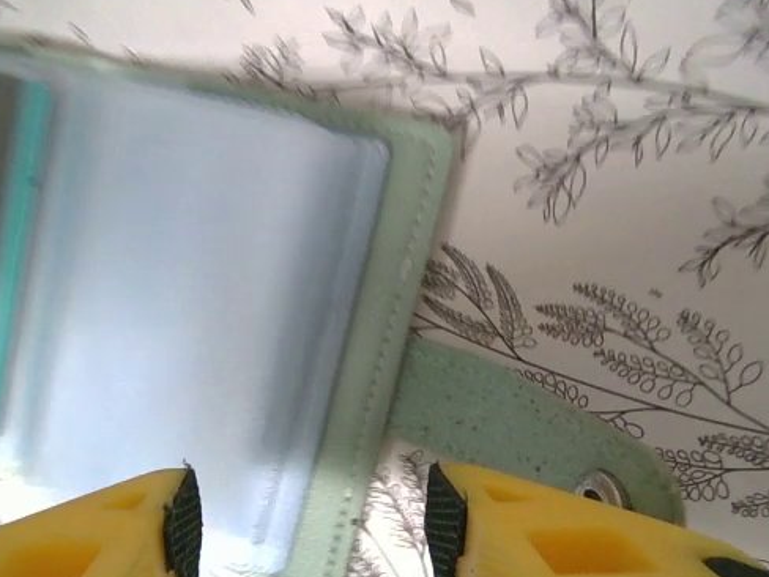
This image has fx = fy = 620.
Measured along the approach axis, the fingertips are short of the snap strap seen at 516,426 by 0.9 inches.
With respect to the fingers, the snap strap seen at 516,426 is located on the right.
